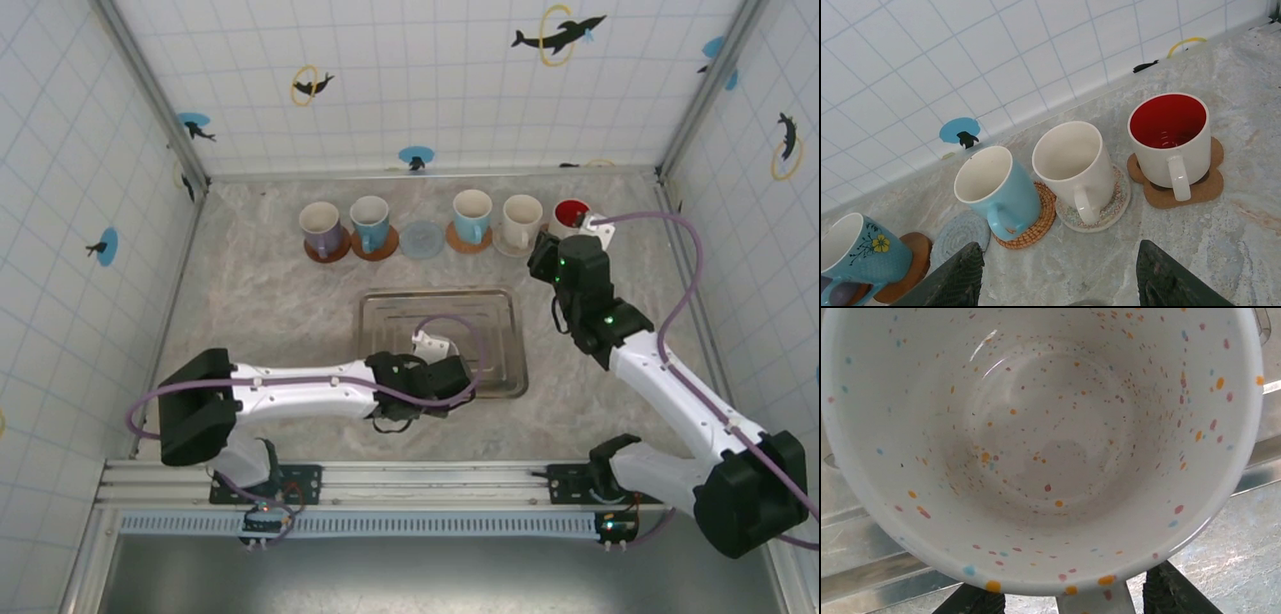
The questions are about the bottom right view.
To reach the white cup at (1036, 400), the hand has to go left.
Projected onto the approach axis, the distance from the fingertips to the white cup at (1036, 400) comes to seven centimetres.
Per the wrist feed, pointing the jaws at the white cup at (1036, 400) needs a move up.
